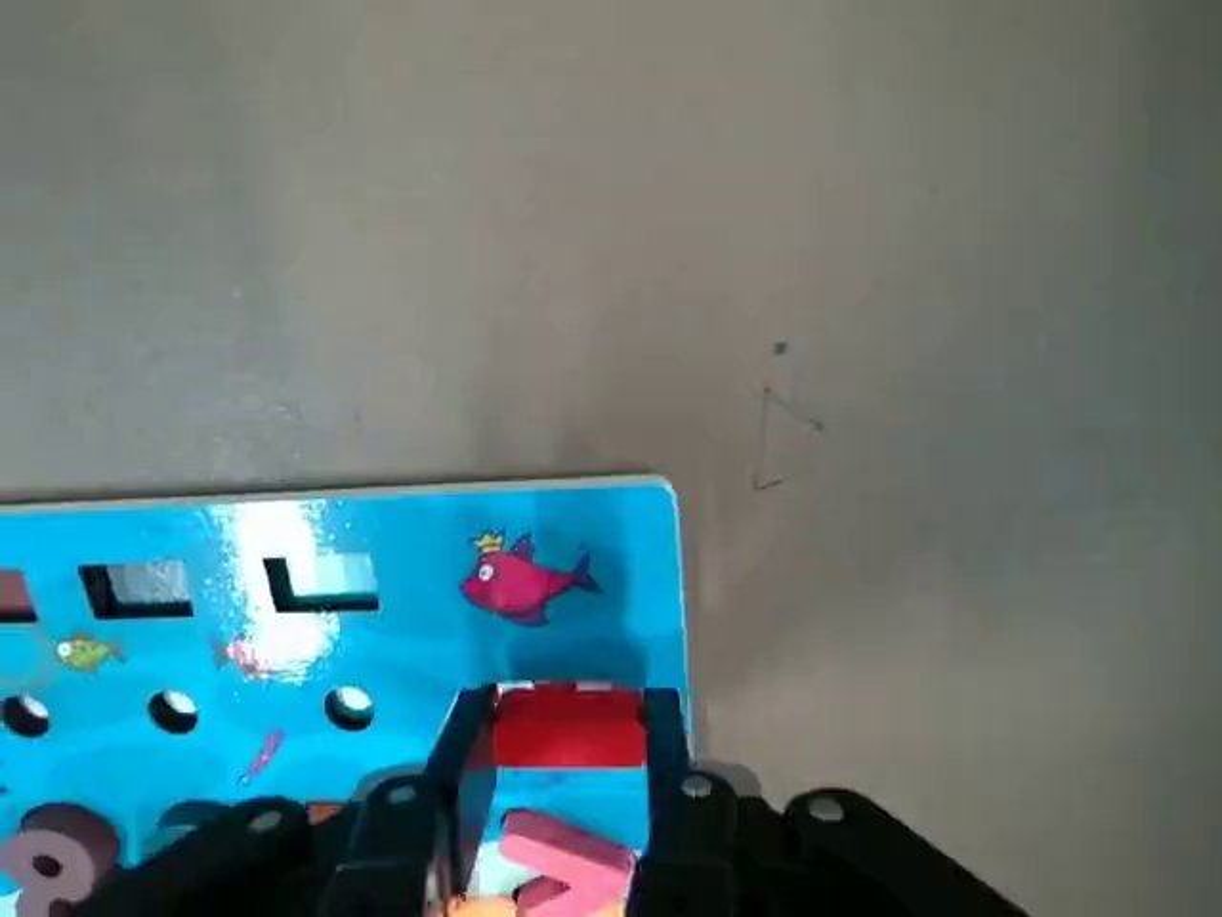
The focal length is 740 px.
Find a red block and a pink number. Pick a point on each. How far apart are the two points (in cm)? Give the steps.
Red block: at (569, 726), depth ≈ 14.9 cm
Pink number: at (569, 866), depth ≈ 18.1 cm
Offset across the image ≈ 4.6 cm
Depth offset = 18.1 - 14.9 = 3.2 cm
Distance = sqrt(offset across the image^2 + depth offset^2) = sqrt(4.6^2 + 3.2^2) = 5.6 cm
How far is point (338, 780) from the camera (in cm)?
18.7
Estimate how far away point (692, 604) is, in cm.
16.9
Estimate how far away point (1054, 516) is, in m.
0.157
